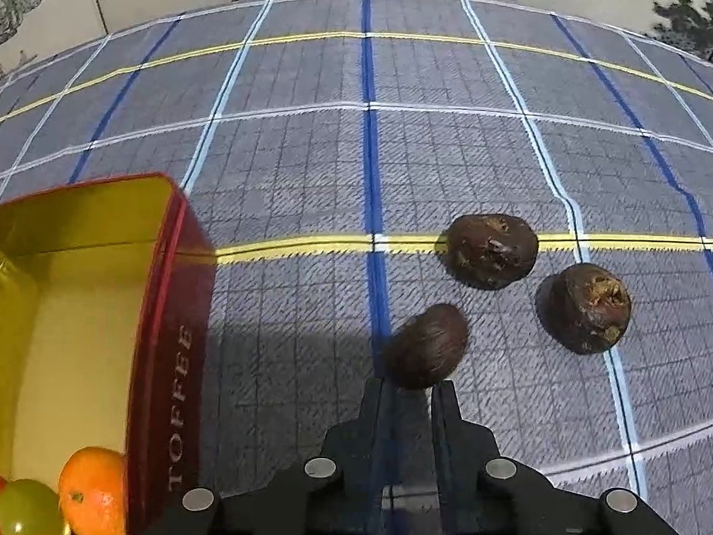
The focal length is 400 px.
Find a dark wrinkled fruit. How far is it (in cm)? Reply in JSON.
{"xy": [489, 251], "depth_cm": 15.2}
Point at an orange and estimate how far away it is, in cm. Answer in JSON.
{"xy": [91, 484], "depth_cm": 9.0}
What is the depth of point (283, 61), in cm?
25.6
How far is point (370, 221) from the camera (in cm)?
18.6
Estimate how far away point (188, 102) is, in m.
0.23
